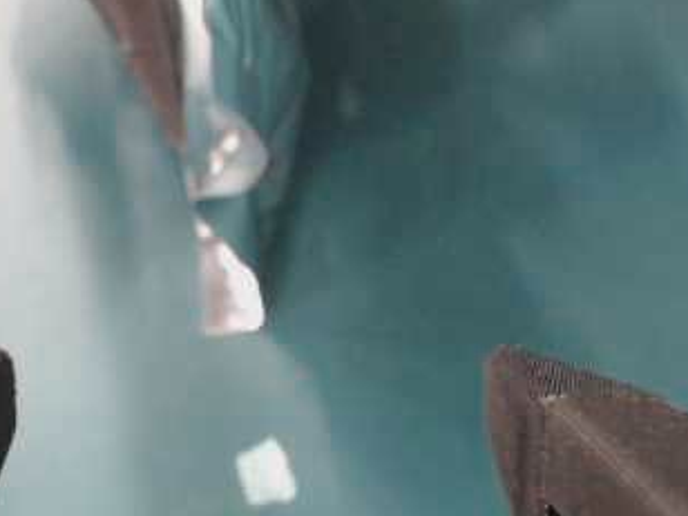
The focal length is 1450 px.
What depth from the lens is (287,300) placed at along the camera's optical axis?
0.38 metres

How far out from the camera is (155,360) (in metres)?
0.37

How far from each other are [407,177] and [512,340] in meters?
0.05

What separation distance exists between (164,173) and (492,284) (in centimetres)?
9.5

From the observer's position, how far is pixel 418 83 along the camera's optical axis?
15.84 inches

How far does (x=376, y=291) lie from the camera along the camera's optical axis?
1.238 ft

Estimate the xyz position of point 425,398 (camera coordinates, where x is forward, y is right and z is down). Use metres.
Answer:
(0.364, 0.020, 0.035)

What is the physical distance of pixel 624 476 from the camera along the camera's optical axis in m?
0.11

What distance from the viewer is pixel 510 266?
1.237 feet

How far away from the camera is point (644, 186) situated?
38.3cm

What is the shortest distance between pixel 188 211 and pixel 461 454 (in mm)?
99

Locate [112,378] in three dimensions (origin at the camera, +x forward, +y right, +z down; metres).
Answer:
(0.373, -0.060, 0.031)

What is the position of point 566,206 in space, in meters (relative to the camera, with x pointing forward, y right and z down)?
(0.383, 0.058, -0.013)

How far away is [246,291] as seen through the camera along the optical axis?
0.38 m

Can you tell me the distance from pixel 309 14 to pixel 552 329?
116 millimetres

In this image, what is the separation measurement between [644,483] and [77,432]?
279 millimetres

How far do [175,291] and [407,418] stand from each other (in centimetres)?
7.1

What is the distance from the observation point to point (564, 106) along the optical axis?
0.40 m
